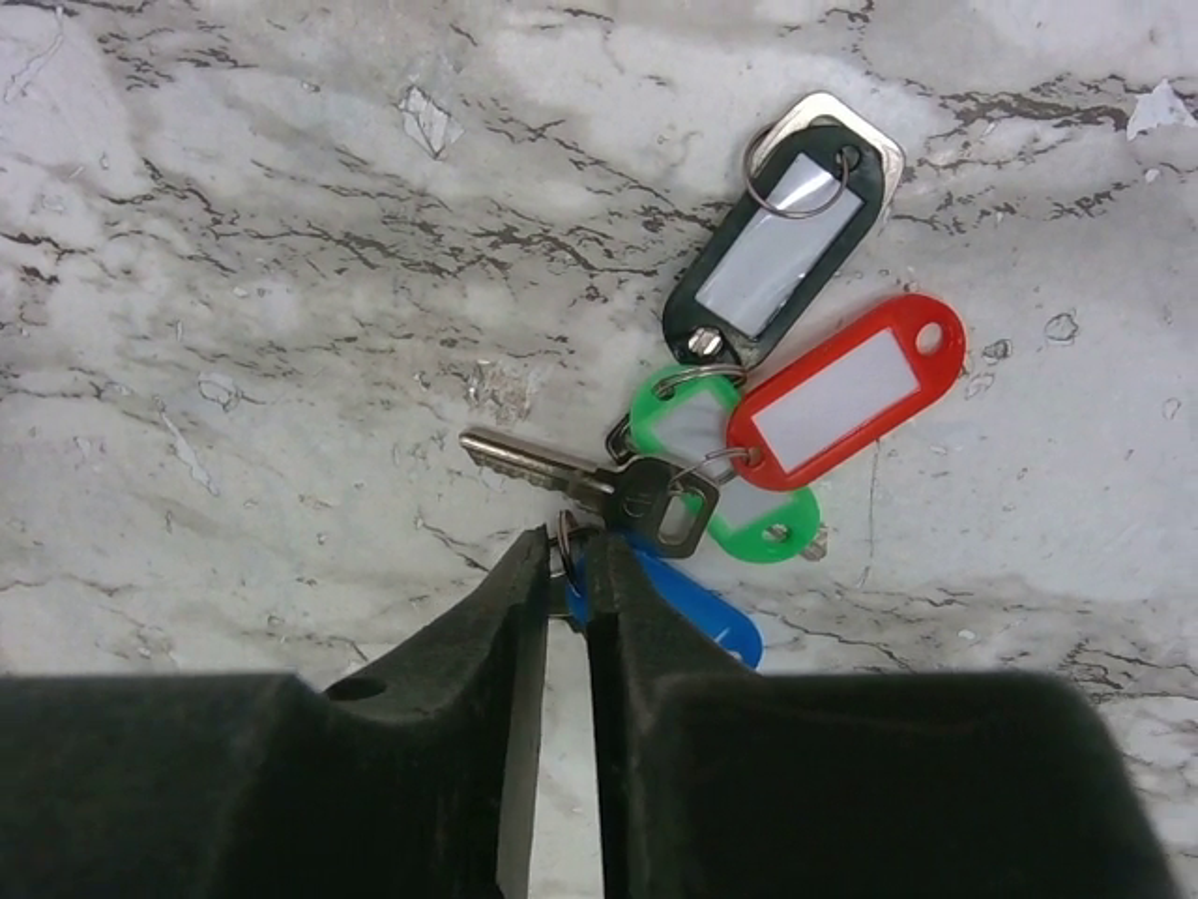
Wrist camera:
I need the actual distance from the red tag near x=891, y=364 to the green key near x=759, y=525, not the on-screen one. Roughly is fine.
41 millimeters
Please estimate the real-world length of the red tag near x=891, y=364, taking its longest visible dimension. Roughly is fine.
49 millimeters
Please report the distance between the lens and the green key near x=759, y=525. Roughly is fine.
152 millimeters
